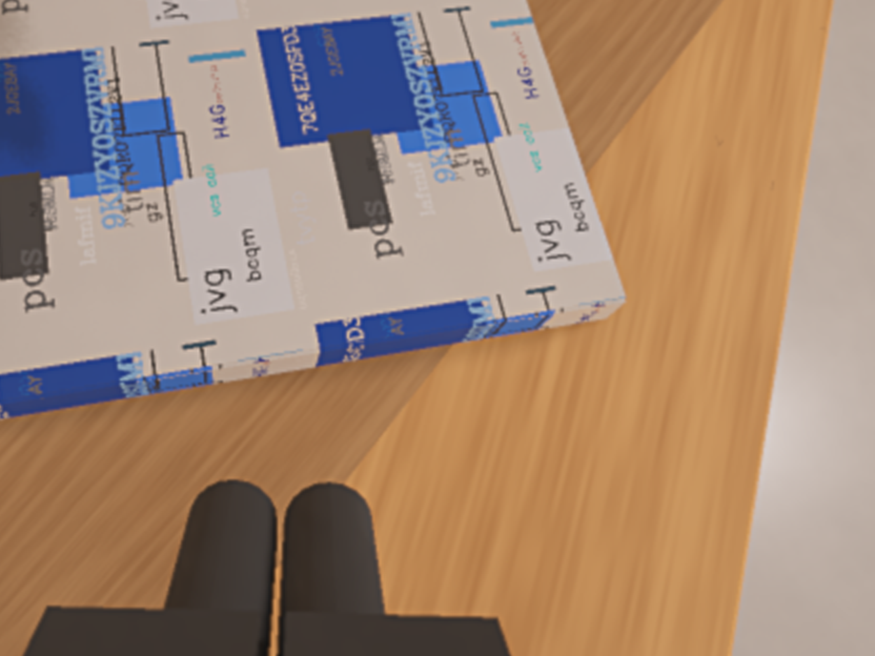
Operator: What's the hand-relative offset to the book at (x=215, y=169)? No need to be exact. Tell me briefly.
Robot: Go 2 centimetres left, 4 centimetres up and 16 centimetres forward.
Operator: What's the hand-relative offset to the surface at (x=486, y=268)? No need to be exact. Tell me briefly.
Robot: Go 6 centimetres right, 1 centimetre up and 15 centimetres forward.
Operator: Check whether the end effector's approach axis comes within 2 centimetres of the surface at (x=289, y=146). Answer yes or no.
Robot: No.
